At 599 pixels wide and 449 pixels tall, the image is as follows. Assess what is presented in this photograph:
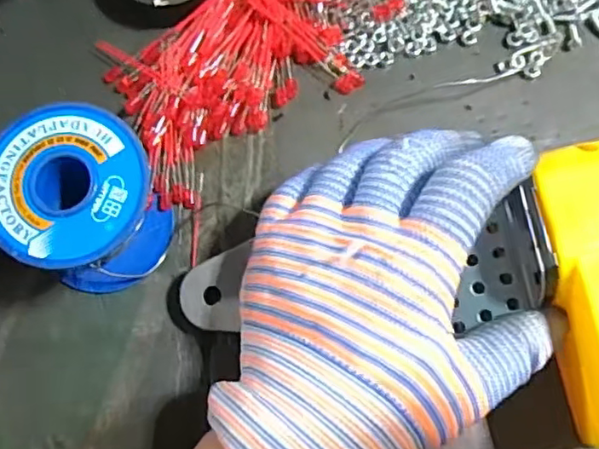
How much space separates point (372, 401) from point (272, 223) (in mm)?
75

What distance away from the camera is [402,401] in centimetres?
19.4

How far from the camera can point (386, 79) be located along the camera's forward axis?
11.42 inches

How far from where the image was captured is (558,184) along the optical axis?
0.228 m

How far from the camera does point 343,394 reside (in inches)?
7.64

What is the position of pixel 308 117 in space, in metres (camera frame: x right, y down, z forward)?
(0.004, -0.050, 0.286)

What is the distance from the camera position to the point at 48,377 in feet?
0.817

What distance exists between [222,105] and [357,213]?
9.9 centimetres

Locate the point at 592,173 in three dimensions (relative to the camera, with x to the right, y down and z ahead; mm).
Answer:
(103, -18, 229)

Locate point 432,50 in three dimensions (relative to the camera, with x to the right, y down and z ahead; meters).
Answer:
(0.062, -0.082, 0.296)

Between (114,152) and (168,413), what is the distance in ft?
0.371

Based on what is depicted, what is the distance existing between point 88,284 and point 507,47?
0.223m

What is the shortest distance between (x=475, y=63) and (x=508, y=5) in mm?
32

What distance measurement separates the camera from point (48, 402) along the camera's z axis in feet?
0.806

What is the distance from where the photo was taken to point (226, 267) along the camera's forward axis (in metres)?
0.252

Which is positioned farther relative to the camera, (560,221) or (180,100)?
(180,100)

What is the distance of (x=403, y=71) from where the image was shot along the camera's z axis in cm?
29.2

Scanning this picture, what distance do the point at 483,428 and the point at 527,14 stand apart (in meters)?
0.189

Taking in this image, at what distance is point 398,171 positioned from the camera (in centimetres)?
21.4

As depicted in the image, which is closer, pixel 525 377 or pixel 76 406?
pixel 525 377

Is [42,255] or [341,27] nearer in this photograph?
[42,255]

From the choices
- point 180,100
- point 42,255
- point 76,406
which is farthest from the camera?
point 180,100

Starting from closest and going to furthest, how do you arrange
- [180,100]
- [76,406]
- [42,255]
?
[42,255]
[76,406]
[180,100]
